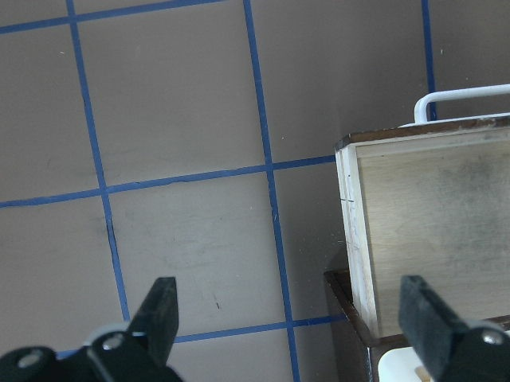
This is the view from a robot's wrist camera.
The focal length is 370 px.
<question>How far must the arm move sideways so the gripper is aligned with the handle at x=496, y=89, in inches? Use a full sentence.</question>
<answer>The lateral shift required before the jaws line up with the handle at x=496, y=89 is 8.8 inches right.</answer>
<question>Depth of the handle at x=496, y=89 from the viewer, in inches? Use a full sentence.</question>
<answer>Measured from the camera, the handle at x=496, y=89 is 15.0 inches away.</answer>
